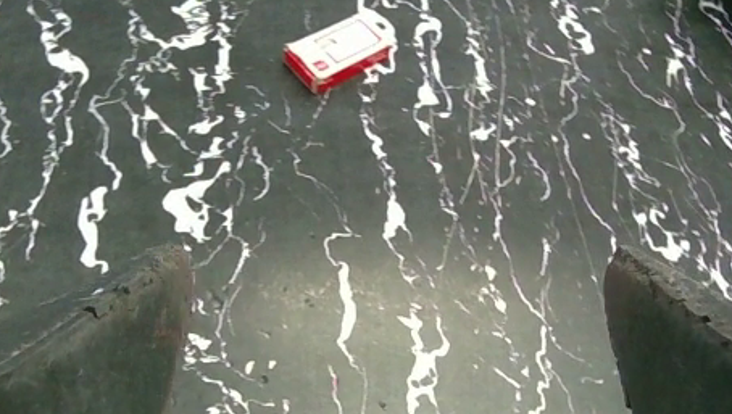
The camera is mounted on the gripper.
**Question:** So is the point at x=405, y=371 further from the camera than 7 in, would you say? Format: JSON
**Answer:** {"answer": true}

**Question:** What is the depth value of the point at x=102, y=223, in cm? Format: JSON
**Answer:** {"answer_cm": 40.9}

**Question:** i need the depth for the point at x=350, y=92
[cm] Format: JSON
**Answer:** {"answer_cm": 49.1}

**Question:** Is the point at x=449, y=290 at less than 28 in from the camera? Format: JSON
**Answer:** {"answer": true}

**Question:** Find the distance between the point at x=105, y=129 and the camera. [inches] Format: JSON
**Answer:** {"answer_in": 17.5}

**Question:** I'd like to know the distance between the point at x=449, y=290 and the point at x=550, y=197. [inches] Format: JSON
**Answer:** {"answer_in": 4.2}

